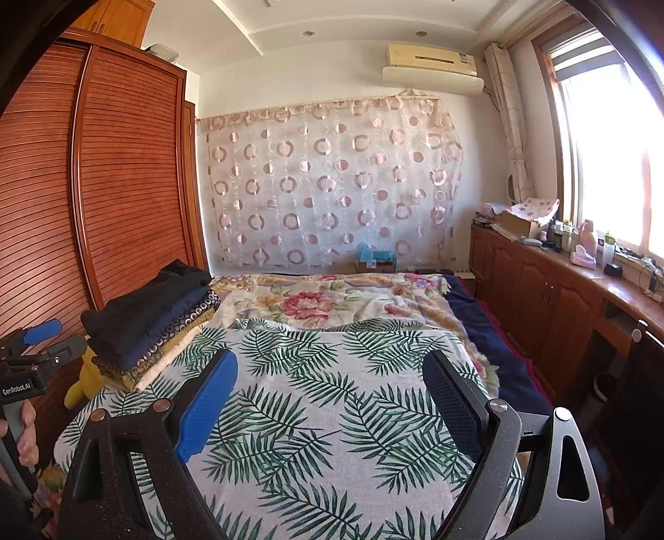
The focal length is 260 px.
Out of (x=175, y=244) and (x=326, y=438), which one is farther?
(x=175, y=244)

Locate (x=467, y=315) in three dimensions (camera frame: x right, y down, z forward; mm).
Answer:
(653, 143, 1113)

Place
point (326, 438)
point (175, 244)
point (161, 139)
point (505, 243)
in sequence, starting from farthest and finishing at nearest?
point (505, 243)
point (175, 244)
point (161, 139)
point (326, 438)

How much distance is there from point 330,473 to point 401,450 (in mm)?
115

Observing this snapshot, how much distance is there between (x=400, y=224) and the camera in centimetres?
205.4

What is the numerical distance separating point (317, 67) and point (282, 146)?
2.588 ft

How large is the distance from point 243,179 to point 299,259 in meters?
0.87

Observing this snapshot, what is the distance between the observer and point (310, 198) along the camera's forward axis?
2052 millimetres

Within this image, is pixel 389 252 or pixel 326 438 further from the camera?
pixel 389 252

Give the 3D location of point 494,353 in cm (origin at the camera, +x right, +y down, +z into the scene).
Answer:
(64.7, 27.1, 85.3)

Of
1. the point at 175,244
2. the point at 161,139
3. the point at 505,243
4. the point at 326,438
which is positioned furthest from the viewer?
the point at 505,243

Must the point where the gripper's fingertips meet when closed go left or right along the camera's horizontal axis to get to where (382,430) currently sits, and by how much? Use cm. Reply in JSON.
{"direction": "right", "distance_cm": 8.6}

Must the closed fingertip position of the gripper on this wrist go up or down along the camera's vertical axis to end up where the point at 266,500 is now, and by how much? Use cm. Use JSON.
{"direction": "down", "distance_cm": 26.7}

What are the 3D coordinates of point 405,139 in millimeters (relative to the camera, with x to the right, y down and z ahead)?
(599, -1153, 1778)

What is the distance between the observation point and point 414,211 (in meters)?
2.00

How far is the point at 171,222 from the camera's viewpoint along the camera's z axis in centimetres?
109.7

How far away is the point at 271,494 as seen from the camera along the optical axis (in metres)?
0.28

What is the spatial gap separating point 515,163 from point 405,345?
1847mm

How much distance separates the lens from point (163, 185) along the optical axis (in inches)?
39.42

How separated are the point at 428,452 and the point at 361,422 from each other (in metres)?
0.13

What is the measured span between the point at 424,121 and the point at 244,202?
5.486ft

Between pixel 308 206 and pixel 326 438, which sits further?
pixel 308 206

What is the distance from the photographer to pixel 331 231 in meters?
2.14

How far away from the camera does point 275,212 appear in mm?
2123

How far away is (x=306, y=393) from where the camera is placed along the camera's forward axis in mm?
469

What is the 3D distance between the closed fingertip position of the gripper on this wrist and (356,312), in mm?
1104

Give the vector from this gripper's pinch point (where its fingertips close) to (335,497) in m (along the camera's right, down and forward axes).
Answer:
(0.006, 0.259, 0.143)
